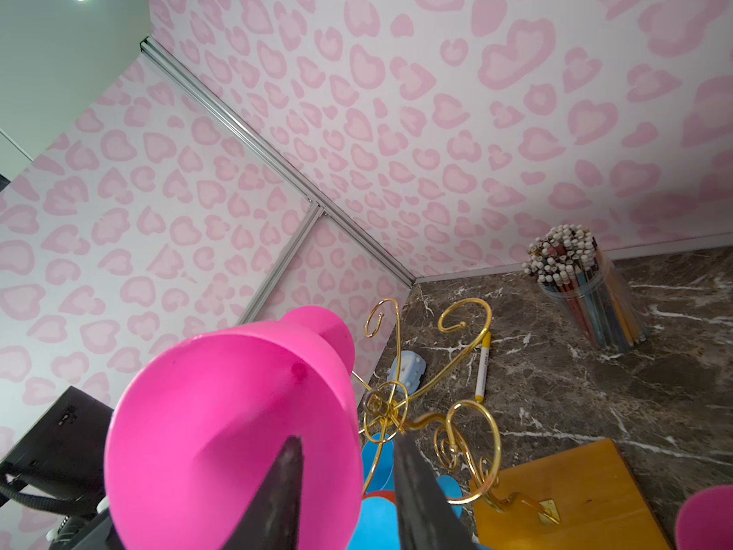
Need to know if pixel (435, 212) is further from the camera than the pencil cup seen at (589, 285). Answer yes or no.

yes

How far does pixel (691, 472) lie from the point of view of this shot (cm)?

~36 centimeters

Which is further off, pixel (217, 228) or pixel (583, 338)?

pixel (217, 228)

